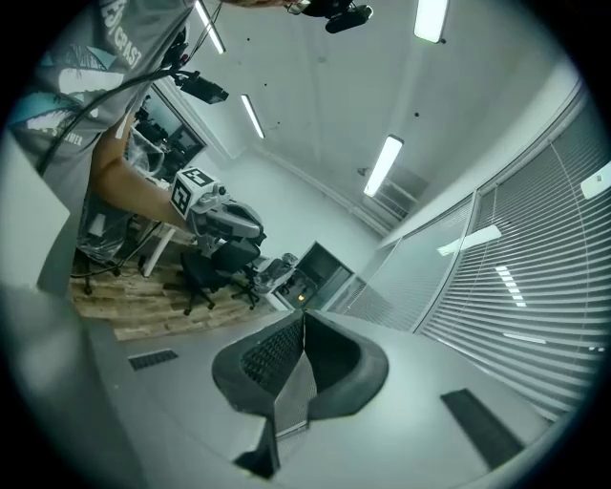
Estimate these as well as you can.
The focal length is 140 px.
- Who is nearer to the camera, the surface at (414,169) or the surface at (437,258)? Reply in plain English.
- The surface at (437,258), by the look of it.
- The surface at (356,255) to the surface at (388,251), how far (m)? Reply in plain English.
- Somewhere around 1.15 m.
- Seen from the camera, which is farther off, the surface at (388,251) or the surface at (356,255)? Reply in plain English.
- The surface at (356,255) sits farther back.
- Give me the range from the camera to the surface at (320,308). Answer in m. Reply in plain English.
- About 3.47 m.
